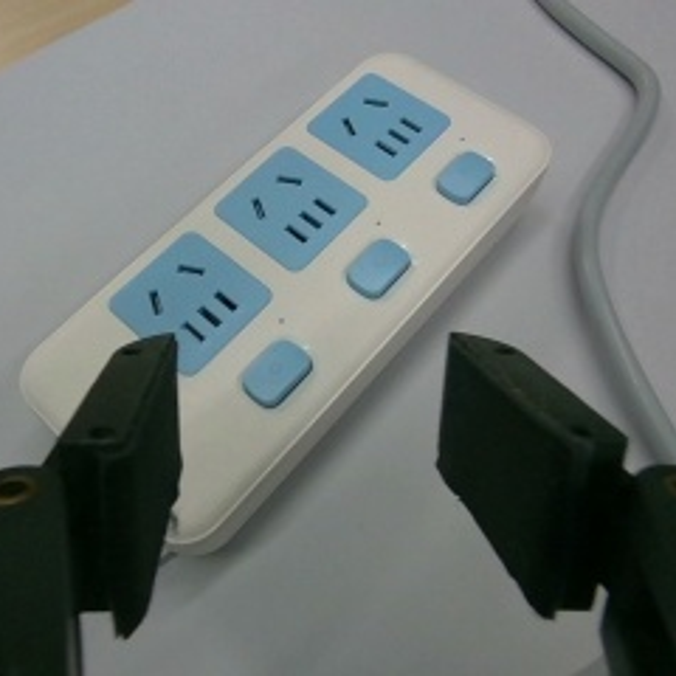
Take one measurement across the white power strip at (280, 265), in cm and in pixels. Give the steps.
Real span ~ 7.2 cm
Edges: (213, 196), (380, 367)
Apparent span = sqrt((380 - 213)**2 + (367 - 196)**2) = 239 px
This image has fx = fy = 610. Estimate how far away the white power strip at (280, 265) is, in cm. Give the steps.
Depth = focal length * real span / apparent span = 610 * 7.2 / 239 = 18.4 cm
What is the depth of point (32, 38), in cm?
29.7
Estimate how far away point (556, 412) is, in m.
0.077
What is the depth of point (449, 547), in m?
0.170
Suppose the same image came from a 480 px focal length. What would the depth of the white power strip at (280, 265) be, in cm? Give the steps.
Depth = focal length * real span / apparent span = 480 * 7.2 / 239 = 14.5 cm
